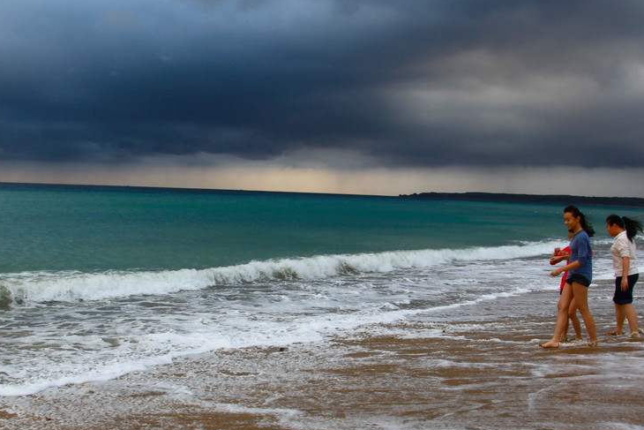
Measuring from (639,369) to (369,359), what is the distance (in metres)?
3.25

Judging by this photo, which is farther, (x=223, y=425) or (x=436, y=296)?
(x=436, y=296)

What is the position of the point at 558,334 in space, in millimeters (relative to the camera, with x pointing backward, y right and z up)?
(-9060, 3453, -1787)

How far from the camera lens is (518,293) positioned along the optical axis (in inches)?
643

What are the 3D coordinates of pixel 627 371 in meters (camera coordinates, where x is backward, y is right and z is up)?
(-7.53, 3.68, -1.93)

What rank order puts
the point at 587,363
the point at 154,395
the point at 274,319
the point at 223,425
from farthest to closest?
the point at 274,319, the point at 587,363, the point at 154,395, the point at 223,425

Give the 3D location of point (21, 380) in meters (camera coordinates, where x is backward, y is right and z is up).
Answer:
(-6.53, -3.59, -1.97)

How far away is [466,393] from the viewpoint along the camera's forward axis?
6.34 meters

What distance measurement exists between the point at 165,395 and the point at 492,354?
185 inches

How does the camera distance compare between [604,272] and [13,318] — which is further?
[604,272]

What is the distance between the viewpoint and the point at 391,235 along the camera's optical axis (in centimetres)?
4422

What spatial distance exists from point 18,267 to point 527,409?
16874 millimetres

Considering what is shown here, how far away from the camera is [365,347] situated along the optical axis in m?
8.87

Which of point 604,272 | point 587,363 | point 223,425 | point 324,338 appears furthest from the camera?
point 604,272

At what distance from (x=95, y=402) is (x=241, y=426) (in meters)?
1.78

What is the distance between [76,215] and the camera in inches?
2037

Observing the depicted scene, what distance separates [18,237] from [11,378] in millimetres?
24769

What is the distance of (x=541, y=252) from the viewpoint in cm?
3321

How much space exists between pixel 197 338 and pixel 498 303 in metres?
7.91

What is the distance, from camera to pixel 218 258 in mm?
23761

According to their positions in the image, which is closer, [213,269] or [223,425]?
[223,425]

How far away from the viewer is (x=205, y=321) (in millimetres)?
10916

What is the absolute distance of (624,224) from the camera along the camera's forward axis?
10070 mm
